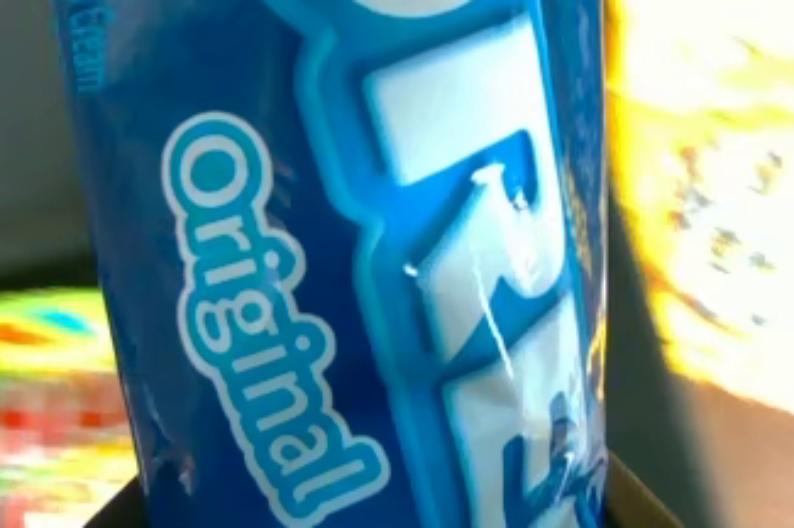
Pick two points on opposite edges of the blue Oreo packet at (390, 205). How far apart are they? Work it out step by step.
True span: about 4.1 cm
Endpoints: (89, 205), (602, 205)
Apparent span = 602 - 89 = 513 px
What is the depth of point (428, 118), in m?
0.055
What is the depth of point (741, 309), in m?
0.280
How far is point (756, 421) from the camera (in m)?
0.304
